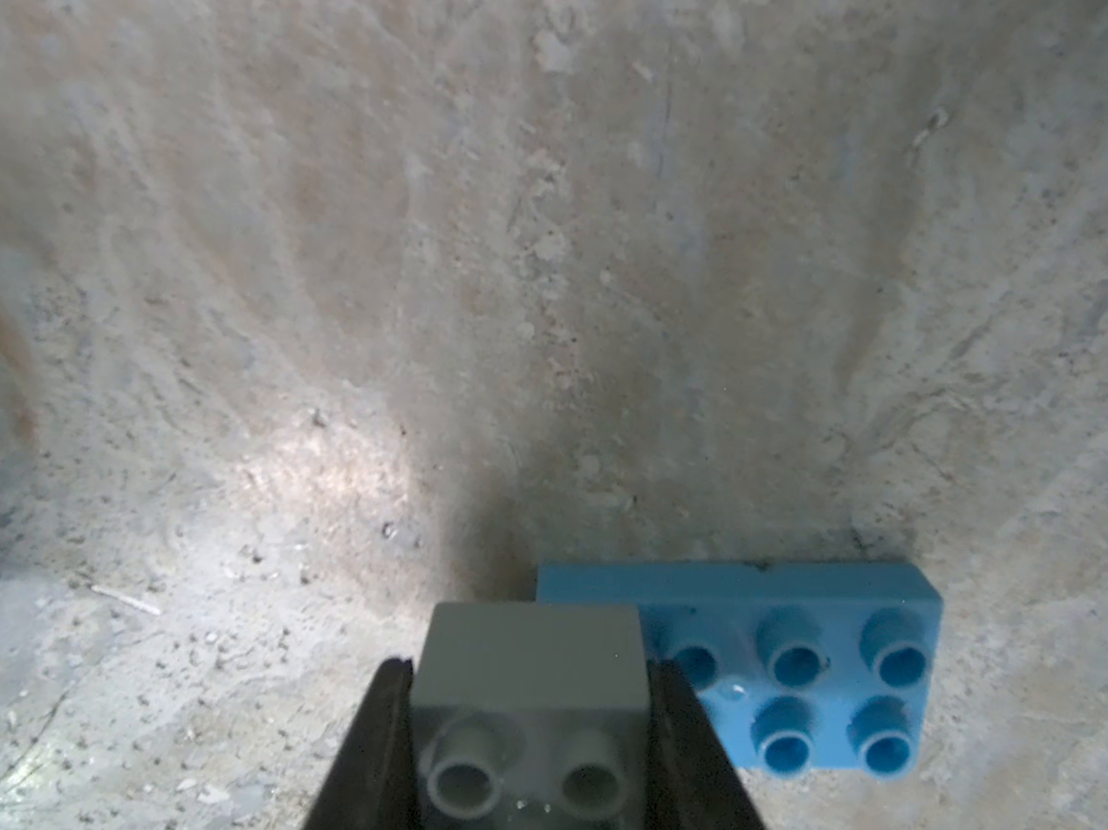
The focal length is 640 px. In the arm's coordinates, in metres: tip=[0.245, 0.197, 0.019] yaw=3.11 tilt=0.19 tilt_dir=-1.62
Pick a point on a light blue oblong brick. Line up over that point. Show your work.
Light blue oblong brick: at (785, 678)
Where the gripper would land: (541, 697)
Offset right in the picture ≈ 0.039 m
Offset up in the picture ≈ -0.002 m
Picture right, in the arm's axes = (cos(yaw), sin(yaw)) = (cos(3.11), sin(3.11)) = (-1.000, 0.032)
Picture up, in the arm's axes = (-sin(yaw), cos(yaw)) = (-0.032, -1.000)
Move = offset right * picture right + offset up * picture up = 0.039 * (-1.000, 0.032) + (-0.002) * (-0.032, -1.000) = (-0.039, 0.003) m
Target = tip + move = (0.245, 0.197) + (-0.039, 0.003) = (0.206, 0.200) m
Length of the move = sqrt((-0.039)^2 + 0.003^2) = 0.039 m
Lined up already (within 0.02 m)? 0.039 >= 0.02, so no
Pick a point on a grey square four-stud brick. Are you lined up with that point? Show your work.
Grey square four-stud brick: at (530, 718)
Where the gripper would land: (541, 697)
Offset right in the picture ≈ -0.001 m
Offset up in the picture ≈ 0.009 m (as if seen from straight overhead; perspective puts the point's pixel below the landing spot)
Picture right, in the arm's axes = (cos(yaw), sin(yaw)) = (cos(3.11), sin(3.11)) = (-1.000, 0.032)
Picture up, in the arm's axes = (-sin(yaw), cos(yaw)) = (-0.032, -1.000)
Move = offset right * picture right + offset up * picture up = -0.001 * (-1.000, 0.032) + 0.009 * (-0.032, -1.000) = (0.001, -0.009) m
Target = tip + move = (0.245, 0.197) + (0.001, -0.009) = (0.246, 0.188) m
Length of the move = sqrt(0.001^2 + (-0.009)^2) = 0.009 m
Lined up (within 0.02 m)? 0.009 < 0.02, so yes
